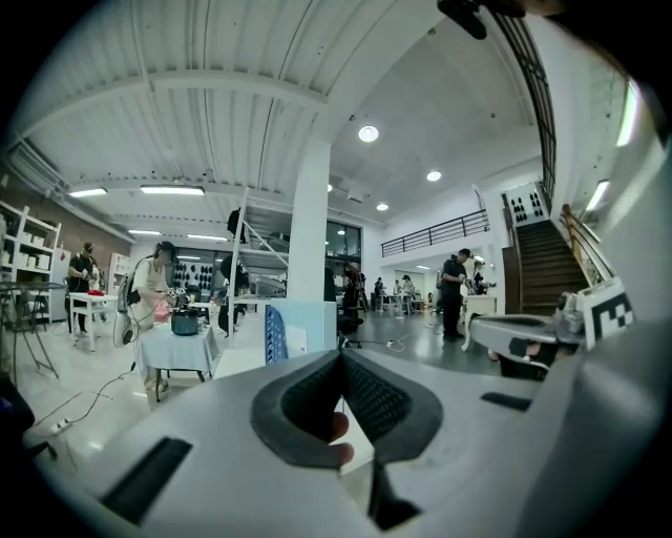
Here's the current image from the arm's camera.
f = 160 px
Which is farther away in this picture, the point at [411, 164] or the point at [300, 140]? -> point at [411, 164]
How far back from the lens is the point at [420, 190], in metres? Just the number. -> 5.94
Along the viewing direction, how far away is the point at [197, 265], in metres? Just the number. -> 4.19
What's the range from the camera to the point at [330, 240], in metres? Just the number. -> 7.31
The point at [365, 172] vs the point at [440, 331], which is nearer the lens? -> point at [440, 331]
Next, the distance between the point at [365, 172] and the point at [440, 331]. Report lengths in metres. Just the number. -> 5.84
